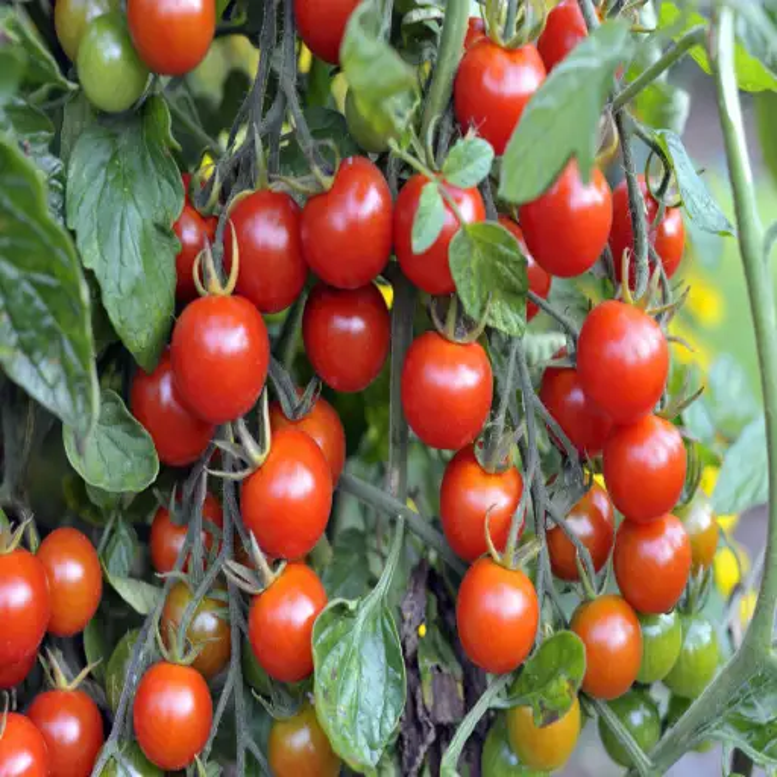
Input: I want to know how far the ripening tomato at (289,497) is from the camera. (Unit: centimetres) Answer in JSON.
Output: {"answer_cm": 45.1}
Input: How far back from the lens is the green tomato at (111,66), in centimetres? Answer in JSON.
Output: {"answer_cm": 44.8}
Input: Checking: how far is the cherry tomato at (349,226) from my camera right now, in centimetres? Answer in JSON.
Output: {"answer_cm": 43.7}
